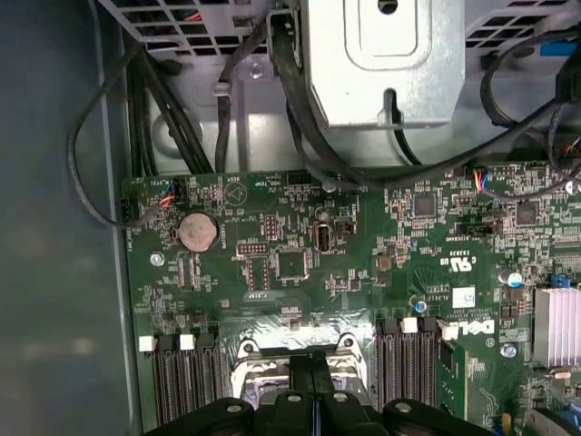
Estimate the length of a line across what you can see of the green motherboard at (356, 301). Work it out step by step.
Actual size ≈ 22.6 cm
Edges: (132, 301), (534, 301)
Size in pixels = 534 - 132 = 402 px
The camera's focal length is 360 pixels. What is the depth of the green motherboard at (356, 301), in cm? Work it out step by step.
Depth = focal length * actual size / size in pixels = 360 * 22.6 / 402 = 20.2 cm
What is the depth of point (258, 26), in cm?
15.5
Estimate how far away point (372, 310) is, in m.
0.201
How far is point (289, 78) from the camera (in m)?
0.120
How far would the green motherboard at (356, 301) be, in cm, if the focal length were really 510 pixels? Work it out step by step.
Depth = focal length * actual size / size in pixels = 510 * 22.6 / 402 = 28.7 cm
